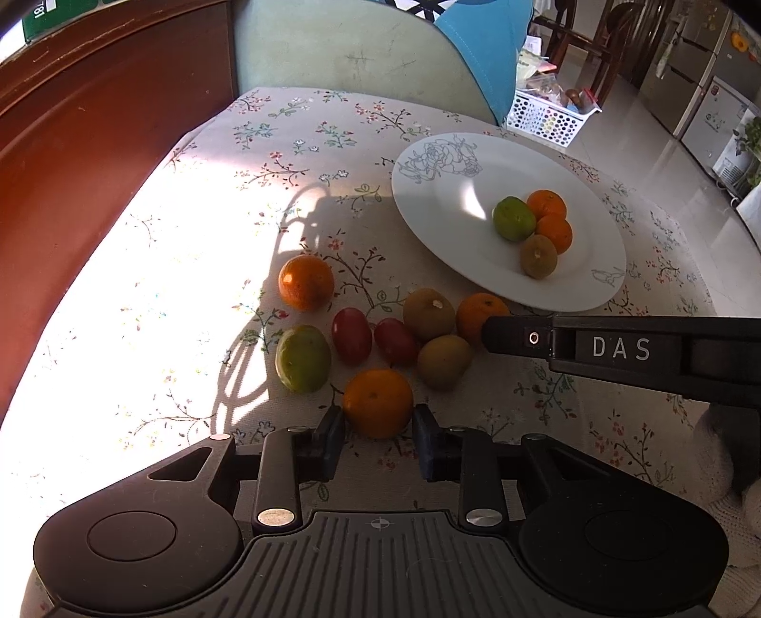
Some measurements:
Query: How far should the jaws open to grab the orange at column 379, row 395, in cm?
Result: Something like 3.0 centimeters.
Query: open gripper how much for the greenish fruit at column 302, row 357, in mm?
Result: Probably around 27 millimeters.
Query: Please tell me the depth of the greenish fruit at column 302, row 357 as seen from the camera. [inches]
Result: 6.5 inches, roughly.
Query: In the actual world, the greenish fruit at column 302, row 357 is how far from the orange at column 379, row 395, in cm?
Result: The distance is about 4.4 centimeters.
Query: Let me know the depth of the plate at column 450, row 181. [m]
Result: 0.271 meters from the camera.
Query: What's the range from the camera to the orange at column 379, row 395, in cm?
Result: 14.3 centimeters.
